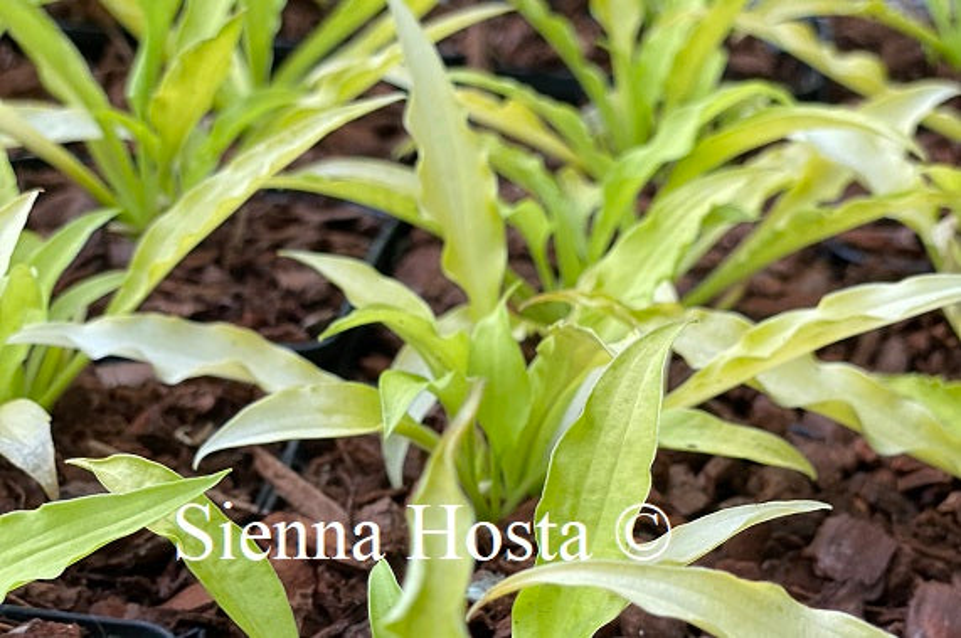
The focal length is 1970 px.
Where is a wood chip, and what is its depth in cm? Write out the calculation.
Position in the image: (852, 549)
Opposite edges: (812, 542), (892, 556)
Size in the image = sqrt((892 - 812)^2 + (556 - 542)^2) = 81 px
Real size ≈ 2.3 cm
Distance = focal length * real size / size in the image = 1970 * 2.3 / 81 = 55.9 cm
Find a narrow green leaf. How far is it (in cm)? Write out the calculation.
Position in the image: (182, 349)
Opposite edges: (24, 329), (330, 376)
Size in the image = sqrt((330 - 24)^2 + (376 - 329)^2) = 310 px
Real size ≈ 8.9 cm
Distance = focal length * real size / size in the image = 1970 * 8.9 / 310 = 56.6 cm
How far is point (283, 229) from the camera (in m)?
0.712
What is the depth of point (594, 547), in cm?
47.5
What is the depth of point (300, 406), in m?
0.538
